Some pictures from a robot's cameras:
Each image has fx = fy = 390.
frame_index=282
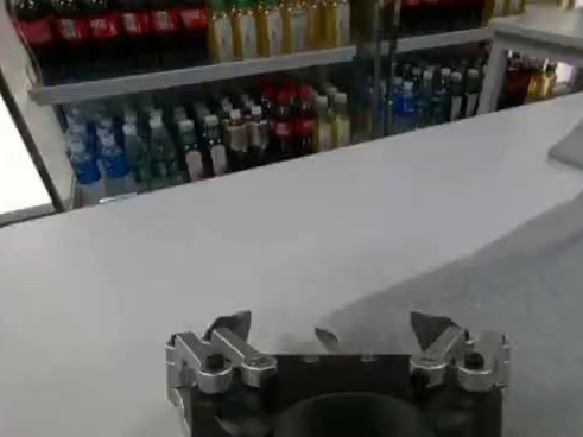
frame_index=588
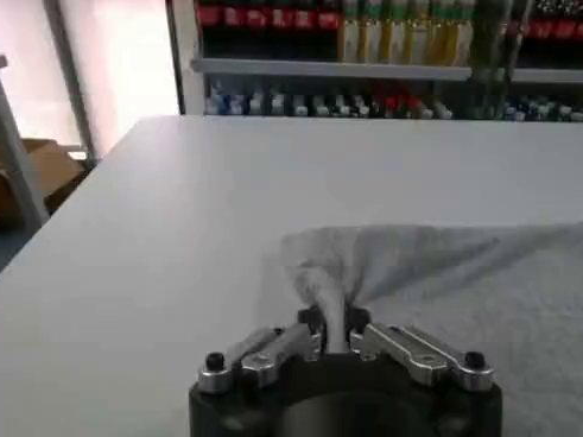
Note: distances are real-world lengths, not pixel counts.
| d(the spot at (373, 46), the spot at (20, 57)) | 61.4 in |
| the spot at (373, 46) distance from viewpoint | 47.1 in |
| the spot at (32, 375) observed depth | 7.8 in |
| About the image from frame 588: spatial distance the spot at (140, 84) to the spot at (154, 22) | 11.1 in |
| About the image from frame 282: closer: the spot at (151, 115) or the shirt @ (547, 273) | the shirt @ (547, 273) |
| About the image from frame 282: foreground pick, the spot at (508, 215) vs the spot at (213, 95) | the spot at (508, 215) |
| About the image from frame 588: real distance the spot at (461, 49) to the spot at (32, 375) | 53.4 in |
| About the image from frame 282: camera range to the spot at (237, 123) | 46.4 in |
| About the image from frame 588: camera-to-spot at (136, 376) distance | 7.8 in |
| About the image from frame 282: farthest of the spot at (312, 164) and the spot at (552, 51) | the spot at (552, 51) |
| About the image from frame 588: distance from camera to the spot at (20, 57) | 69.7 in |
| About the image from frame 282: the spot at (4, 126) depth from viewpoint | 58.4 in |
